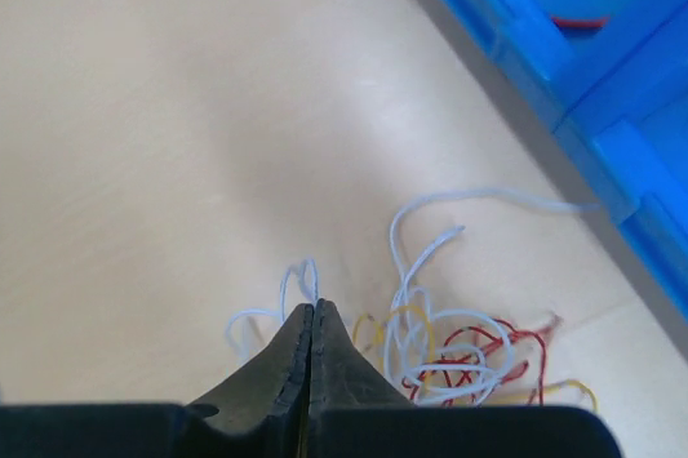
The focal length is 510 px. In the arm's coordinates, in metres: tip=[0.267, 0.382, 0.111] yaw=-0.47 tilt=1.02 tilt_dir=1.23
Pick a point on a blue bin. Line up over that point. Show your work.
Blue bin: at (526, 50)
Where the gripper would land: (364, 313)
Gap right in the picture ≈ 0.068 m
Gap up in the picture ≈ 0.087 m
Picture right, in the arm's axes = (cos(yaw), sin(yaw)) = (cos(-0.47), sin(-0.47)) = (0.892, -0.453)
Picture up, in the arm's axes = (-sin(yaw), cos(yaw)) = (0.453, 0.892)
Move = gap right * picture right + gap up * picture up = 0.068 * (0.892, -0.453) + 0.087 * (0.453, 0.892) = (0.100, 0.047) m
Goal = tip + move = (0.267, 0.382) + (0.100, 0.047) = (0.367, 0.429) m
Length of the move = sqrt(0.100^2 + 0.047^2) = 0.110 m
Lined up already (within 0.02 m)? 0.110 >= 0.02, so no
